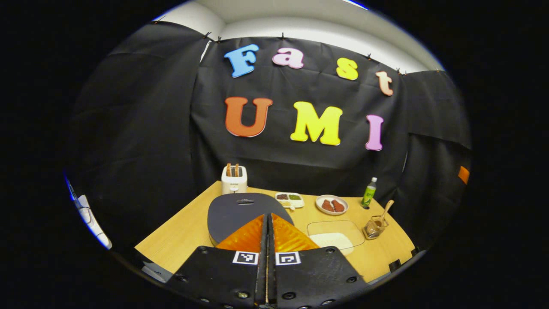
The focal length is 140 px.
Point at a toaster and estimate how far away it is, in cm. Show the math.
Pixel: (234, 179)
Edges: (221, 179), (247, 177)
Size in the image = sqrt((247 - 221)**2 + (179 - 177)**2) = 26 px
Physical size ~ 11.2 cm
Depth = focal length * physical size / size in the image = 140 * 11.2 / 26 = 60.3 cm
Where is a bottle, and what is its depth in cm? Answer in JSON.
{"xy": [369, 193], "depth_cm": 58.0}
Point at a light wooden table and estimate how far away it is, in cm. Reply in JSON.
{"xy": [184, 233], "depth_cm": 33.1}
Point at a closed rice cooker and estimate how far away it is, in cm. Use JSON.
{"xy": [240, 212], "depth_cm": 29.1}
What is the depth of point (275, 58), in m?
0.68
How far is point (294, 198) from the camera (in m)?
0.70
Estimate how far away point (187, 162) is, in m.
0.82
